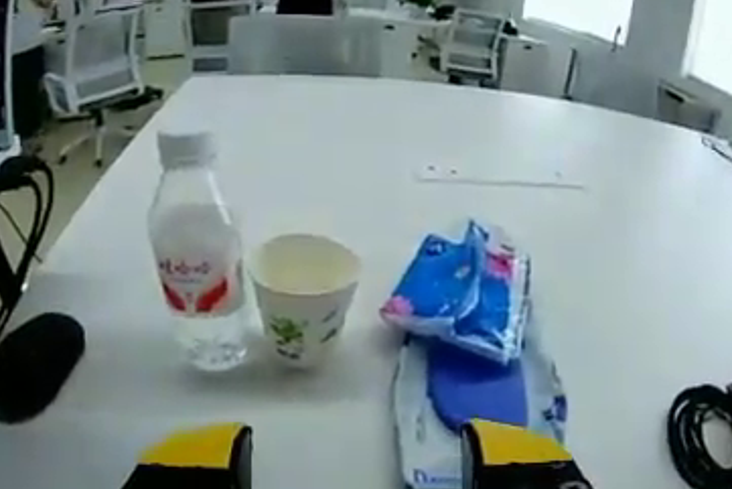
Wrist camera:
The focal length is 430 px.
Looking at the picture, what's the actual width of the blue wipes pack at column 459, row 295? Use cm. 10.8 cm
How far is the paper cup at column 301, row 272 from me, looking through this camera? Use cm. 28.6 cm
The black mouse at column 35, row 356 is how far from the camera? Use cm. 24.5 cm
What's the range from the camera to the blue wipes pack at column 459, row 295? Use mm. 328 mm
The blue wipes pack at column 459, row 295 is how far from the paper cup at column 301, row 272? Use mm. 126 mm
